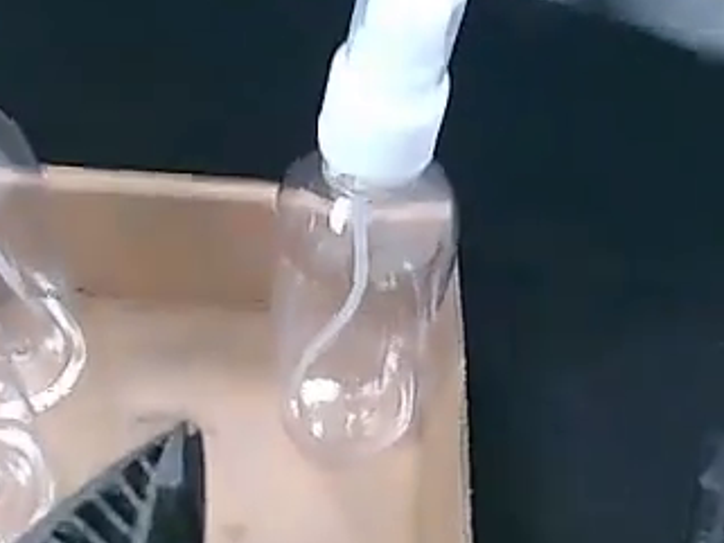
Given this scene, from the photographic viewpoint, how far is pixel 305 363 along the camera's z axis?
26.7 cm

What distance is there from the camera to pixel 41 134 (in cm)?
34.3

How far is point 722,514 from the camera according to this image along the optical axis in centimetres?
10.7

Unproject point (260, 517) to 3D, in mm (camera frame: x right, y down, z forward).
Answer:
(-27, 65, 270)

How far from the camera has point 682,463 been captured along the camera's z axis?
28.5cm

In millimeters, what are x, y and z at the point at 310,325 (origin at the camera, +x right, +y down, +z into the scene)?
(-13, 14, 255)

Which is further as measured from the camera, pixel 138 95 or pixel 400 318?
pixel 138 95

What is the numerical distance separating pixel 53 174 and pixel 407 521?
0.438 ft

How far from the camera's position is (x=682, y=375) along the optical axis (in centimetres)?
30.1

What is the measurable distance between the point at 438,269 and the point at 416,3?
77mm

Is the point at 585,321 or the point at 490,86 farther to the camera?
the point at 490,86

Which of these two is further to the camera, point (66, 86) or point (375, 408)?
point (66, 86)

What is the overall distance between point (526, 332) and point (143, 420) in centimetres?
11.5

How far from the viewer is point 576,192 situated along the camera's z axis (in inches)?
13.33

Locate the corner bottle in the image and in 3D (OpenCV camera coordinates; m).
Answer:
[371, 228], at (0.002, -0.009, 0.221)

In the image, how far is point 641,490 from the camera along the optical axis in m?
0.28

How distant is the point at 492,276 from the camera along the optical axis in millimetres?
318

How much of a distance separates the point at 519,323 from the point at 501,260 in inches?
0.92
